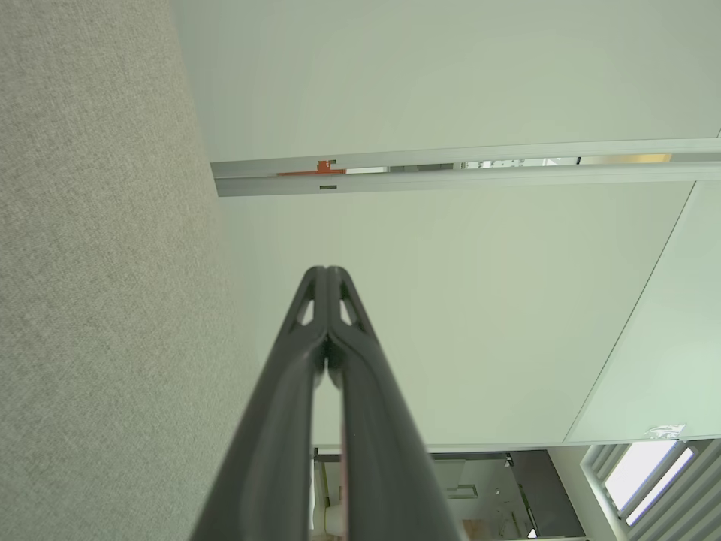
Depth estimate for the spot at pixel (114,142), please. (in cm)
About 21.0 centimeters from the camera.
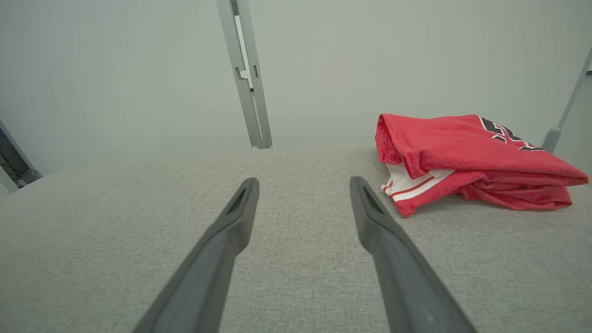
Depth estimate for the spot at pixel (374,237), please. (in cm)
About 8.0 centimeters from the camera.
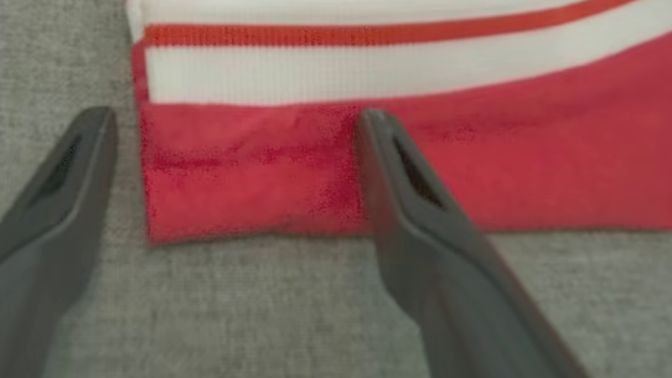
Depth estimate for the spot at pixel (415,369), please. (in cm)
About 10.2 centimeters from the camera.
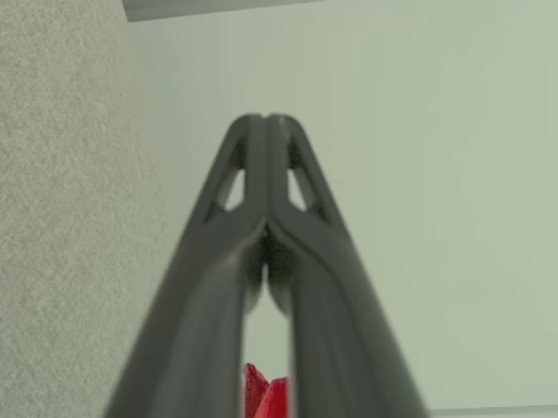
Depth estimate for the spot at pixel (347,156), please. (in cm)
About 87.9 centimeters from the camera.
